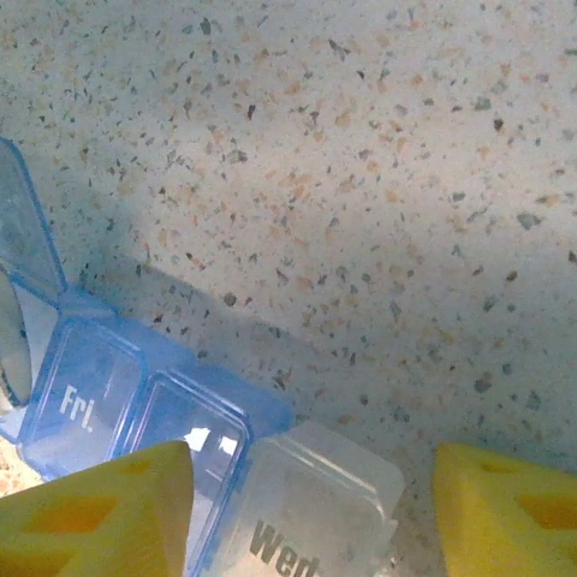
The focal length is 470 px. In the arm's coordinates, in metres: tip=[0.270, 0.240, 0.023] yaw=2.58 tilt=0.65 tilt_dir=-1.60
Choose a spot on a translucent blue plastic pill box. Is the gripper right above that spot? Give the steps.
Translucent blue plastic pill box: pixel (119, 390)
Going straight down, the gripper lands at: (329, 456)
Gap right in the picture ~ -0.048 m
Gap up in the picture ~ 0.014 m
Picture right, in the arm's axes = (cos(yaw), sin(yaw)) = (cos(2.58), sin(2.58)) = (-0.846, 0.533)
Picture up, in the arm's axes = (-sin(yaw), cos(yaw)) = (-0.533, -0.846)
Move = gap right * picture right + gap up * picture up = -0.048 * (-0.846, 0.533) + 0.014 * (-0.533, -0.846) = (0.033, -0.037) m
New position = tip + move = (0.270, 0.240) + (0.033, -0.037) = (0.303, 0.203) m
Length of the move = sqrt(0.033**2 + (-0.037)**2) = 0.050 m
Lined up (within 0.02 m)? 0.050 >= 0.02, so no
